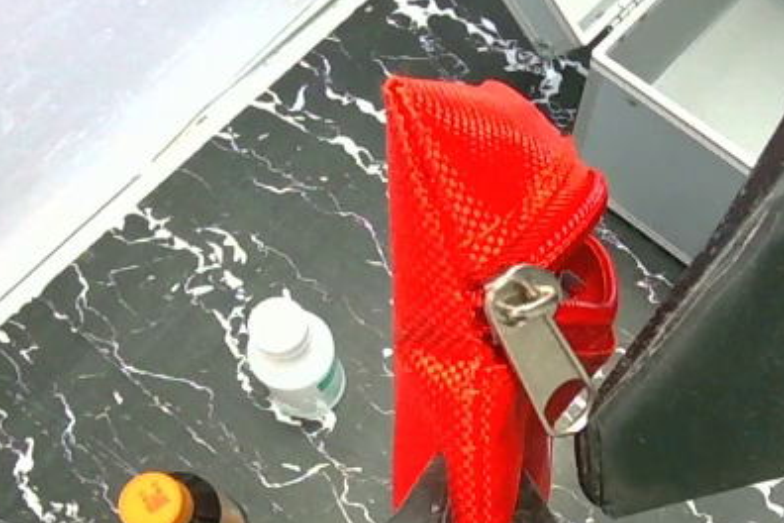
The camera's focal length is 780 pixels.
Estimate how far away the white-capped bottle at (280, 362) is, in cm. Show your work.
True size ≈ 4.4 cm
Edge pixels: (251, 372), (333, 346)
Size in pixels = √((333 − 251)² + (372 − 346)²) = 86 px
Distance from the camera = focal length × true size / size in pixels = 780 × 4.4 / 86 = 39.9 cm
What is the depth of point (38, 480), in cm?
44.5
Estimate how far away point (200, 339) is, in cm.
48.0
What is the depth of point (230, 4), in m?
0.517
